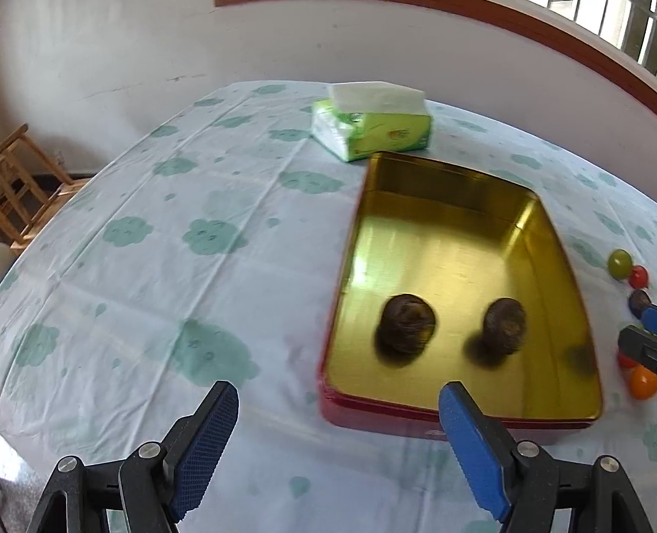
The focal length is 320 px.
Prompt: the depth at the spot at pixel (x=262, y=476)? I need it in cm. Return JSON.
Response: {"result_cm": 14.5}

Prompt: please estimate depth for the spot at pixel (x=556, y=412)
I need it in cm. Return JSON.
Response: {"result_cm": 16.5}

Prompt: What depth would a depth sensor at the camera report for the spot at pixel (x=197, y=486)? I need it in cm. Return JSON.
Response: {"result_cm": 6.5}

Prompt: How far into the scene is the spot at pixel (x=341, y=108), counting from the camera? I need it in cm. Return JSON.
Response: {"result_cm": 32.9}

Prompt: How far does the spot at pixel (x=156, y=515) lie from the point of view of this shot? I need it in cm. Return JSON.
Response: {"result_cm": 4.3}

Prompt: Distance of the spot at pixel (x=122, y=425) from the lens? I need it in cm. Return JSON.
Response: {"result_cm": 15.5}

